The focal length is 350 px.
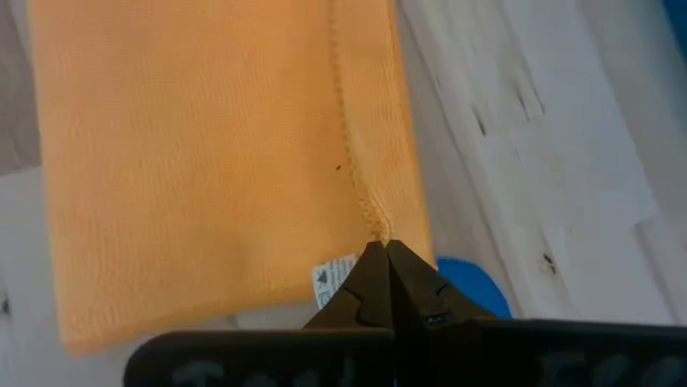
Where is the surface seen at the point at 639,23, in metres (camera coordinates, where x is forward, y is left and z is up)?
(0.181, -0.156, 0.090)

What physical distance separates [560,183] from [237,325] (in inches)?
6.20

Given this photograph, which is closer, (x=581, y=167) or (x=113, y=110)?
(x=113, y=110)

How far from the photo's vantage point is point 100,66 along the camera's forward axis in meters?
0.135

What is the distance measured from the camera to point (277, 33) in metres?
0.148

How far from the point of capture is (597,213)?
0.542ft

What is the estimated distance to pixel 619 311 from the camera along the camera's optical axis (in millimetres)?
162

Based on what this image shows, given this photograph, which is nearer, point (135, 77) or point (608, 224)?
point (135, 77)

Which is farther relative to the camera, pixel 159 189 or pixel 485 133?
pixel 485 133

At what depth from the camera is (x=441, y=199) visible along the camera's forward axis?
0.504ft

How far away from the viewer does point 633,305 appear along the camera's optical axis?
0.536 feet

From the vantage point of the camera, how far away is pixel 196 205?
135mm

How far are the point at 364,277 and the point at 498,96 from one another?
0.419 ft

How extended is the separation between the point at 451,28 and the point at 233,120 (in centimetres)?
11.0

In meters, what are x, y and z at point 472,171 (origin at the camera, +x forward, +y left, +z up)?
(0.158, -0.059, 0.011)

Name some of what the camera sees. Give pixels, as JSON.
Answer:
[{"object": "white label", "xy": [334, 280]}]

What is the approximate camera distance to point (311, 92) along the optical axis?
14.7 cm

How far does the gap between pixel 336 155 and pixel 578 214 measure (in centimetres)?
11.9
